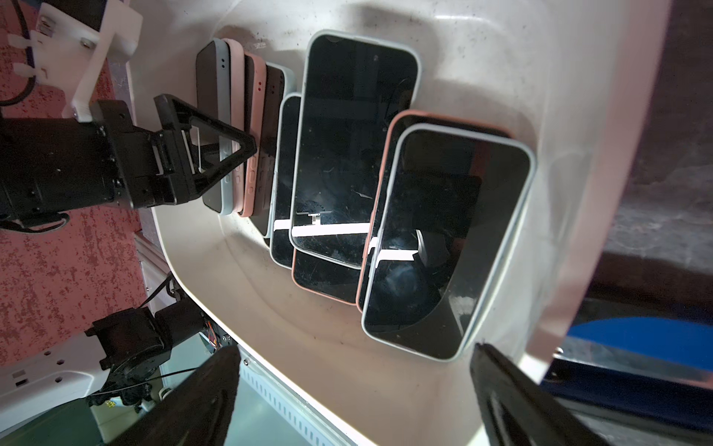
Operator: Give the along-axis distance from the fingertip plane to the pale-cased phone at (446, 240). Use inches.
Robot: The gripper's remaining advance to be level with the pale-cased phone at (446, 240) is 3.0 in.
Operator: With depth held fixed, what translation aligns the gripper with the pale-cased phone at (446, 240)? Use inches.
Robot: Aiming the tool tip at the pale-cased phone at (446, 240) without moving forward requires 2.3 in right and 0.2 in up.
